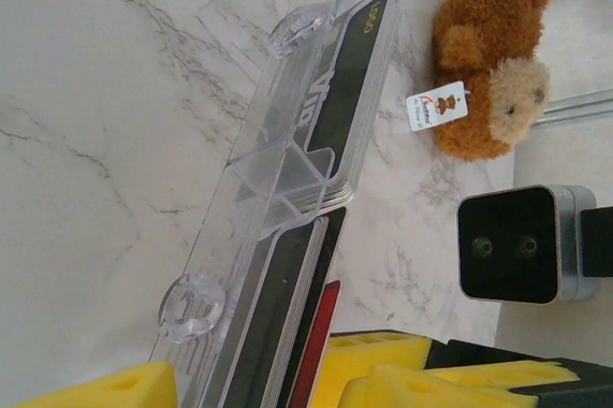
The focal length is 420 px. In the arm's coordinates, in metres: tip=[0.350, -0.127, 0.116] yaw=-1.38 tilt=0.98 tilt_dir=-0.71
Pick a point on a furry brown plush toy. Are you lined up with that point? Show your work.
Furry brown plush toy: pixel (485, 37)
Going straight down, the gripper lands at: (69, 333)
Gap right in the image ≈ 0.345 m
Gap up in the image ≈ 0.241 m
Image right, in the arm's axes = (cos(yaw), sin(yaw)) = (cos(-1.38), sin(-1.38)) = (0.190, -0.982)
Image up, in the arm's axes = (-sin(yaw), cos(yaw)) = (0.982, 0.190)
Move = gap right × image right + gap up × image up = 0.345 × (0.190, -0.982) + 0.241 × (0.982, 0.190) = (0.302, -0.293) m
Target = tip + move = (0.350, -0.127) + (0.302, -0.293) = (0.652, -0.420) m
Distance to move = √(0.302² + (-0.293)²) = 0.421 m
Lined up (within 0.02 m)? 0.421 ≥ 0.02, so no
